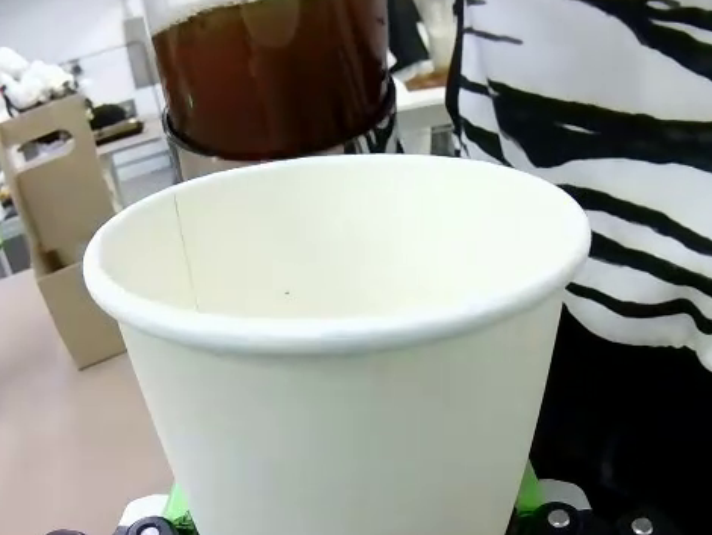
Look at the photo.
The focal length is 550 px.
Guess how far point (424, 50) is from the lens.
1: 17.1 m
2: 9.5 m
3: 5.3 m
4: 2.9 m
4
Guess how far point (78, 405) is from the lens. Round it.
0.4 m
Guess how far point (32, 484) is from the lens.
1: 0.6 m
2: 0.3 m
3: 0.2 m
4: 1.1 m
2
Guess how far point (109, 87) is from the lens.
1: 11.6 m
2: 17.0 m
3: 5.4 m
4: 8.0 m
3
Guess how far point (429, 20) is from the lens.
1: 1.8 m
2: 3.0 m
2
Guess how far point (44, 400) is from the lens.
1: 0.4 m
2: 0.3 m
1
For this image, determine the depth of point (97, 82).
1: 3.8 m
2: 7.6 m
3: 10.8 m
4: 5.3 m
4
